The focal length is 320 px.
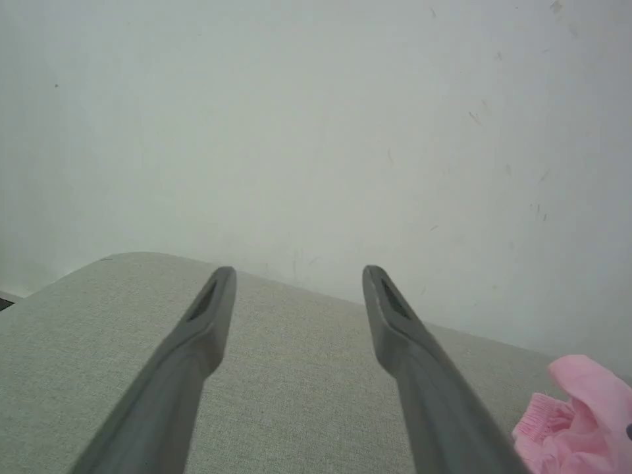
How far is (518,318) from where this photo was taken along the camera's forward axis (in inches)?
25.48

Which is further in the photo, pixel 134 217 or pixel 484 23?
pixel 134 217

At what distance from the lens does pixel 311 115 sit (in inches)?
22.20

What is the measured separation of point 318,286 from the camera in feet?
2.21

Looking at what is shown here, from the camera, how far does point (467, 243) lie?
0.61 meters

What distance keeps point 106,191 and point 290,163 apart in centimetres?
39.0

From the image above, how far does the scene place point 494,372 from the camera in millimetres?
409

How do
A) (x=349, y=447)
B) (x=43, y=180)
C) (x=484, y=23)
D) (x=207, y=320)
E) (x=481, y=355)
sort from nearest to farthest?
(x=207, y=320) → (x=349, y=447) → (x=481, y=355) → (x=484, y=23) → (x=43, y=180)

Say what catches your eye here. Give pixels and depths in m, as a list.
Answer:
- white wall (313, 131): 0.573 m
- garment (589, 408): 0.239 m

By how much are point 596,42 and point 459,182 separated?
0.946ft

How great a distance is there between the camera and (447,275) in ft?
2.08

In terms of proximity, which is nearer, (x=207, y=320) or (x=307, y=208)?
(x=207, y=320)

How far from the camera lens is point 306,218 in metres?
0.63

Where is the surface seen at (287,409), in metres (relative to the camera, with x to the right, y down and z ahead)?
(-0.025, 0.149, 0.284)

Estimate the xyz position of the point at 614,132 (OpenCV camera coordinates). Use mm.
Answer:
(489, -171, 517)

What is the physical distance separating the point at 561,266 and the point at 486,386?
0.36 m

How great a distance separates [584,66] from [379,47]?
0.32 meters

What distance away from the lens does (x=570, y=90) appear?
1.656ft
